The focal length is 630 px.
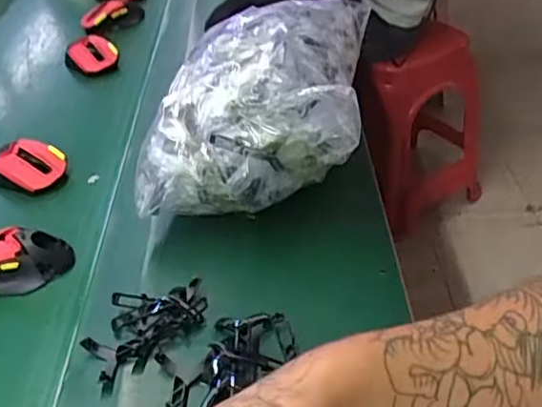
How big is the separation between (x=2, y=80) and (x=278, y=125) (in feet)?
1.90

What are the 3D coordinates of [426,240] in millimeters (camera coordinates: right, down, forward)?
(387, 93, 1579)

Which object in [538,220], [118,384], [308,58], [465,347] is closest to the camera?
[465,347]

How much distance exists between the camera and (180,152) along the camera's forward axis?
0.59 metres

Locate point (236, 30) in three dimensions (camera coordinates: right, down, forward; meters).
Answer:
(-0.035, -0.175, 0.639)

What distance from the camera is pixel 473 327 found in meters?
0.38

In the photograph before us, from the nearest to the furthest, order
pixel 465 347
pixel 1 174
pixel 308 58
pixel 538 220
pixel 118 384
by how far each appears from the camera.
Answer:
pixel 465 347 < pixel 118 384 < pixel 308 58 < pixel 1 174 < pixel 538 220

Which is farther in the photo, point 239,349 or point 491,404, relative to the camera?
point 239,349

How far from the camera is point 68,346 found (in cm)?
53.6

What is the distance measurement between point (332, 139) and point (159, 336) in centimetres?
23.4

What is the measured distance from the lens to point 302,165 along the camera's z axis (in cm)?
59.7

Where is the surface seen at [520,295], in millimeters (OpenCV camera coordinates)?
(155, 57, 394)

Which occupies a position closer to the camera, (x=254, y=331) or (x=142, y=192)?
(x=254, y=331)

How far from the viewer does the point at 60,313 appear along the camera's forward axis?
22.59 inches

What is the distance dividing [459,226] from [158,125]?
1.19 metres

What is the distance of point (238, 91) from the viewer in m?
0.57

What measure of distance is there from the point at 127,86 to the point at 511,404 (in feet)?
2.26

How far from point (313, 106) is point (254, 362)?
21.9 cm

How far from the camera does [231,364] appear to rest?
502 mm

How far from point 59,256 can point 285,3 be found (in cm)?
35.2

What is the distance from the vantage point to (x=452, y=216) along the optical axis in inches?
63.34

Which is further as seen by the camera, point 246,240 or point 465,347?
point 246,240

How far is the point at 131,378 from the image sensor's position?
20.05 inches
